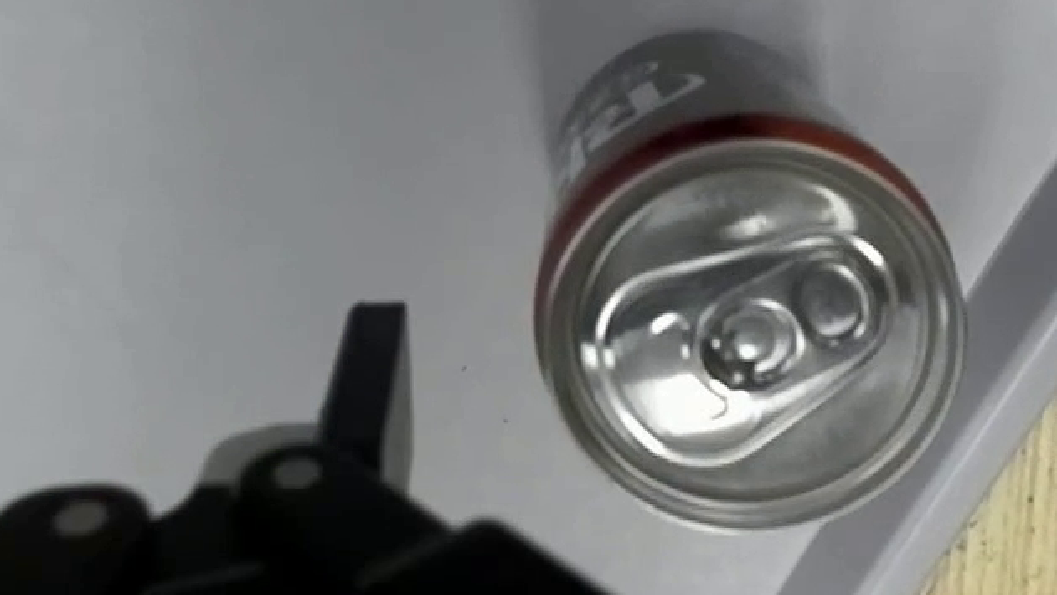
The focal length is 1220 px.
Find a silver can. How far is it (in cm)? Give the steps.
Position in the image: (746, 282)
Endpoints: (581, 442), (870, 148)
Apparent size = √((870 - 581)² + (442 - 148)²) = 412 px
Real size ≈ 5.4 cm
Distance from the camera = focal length · real size / apparent size = 1220 · 5.4 / 412 = 16.0 cm
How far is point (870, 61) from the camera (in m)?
0.250
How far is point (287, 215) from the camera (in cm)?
26.8
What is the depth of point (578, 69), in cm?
25.5
